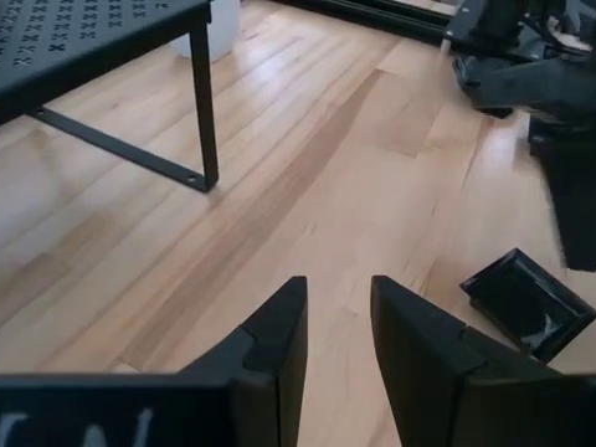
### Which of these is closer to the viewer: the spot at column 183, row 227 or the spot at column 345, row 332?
spot at column 345, row 332

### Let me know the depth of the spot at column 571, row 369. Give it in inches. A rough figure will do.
9

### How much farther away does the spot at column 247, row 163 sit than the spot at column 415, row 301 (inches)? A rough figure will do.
10

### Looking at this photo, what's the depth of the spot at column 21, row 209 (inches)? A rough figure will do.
11

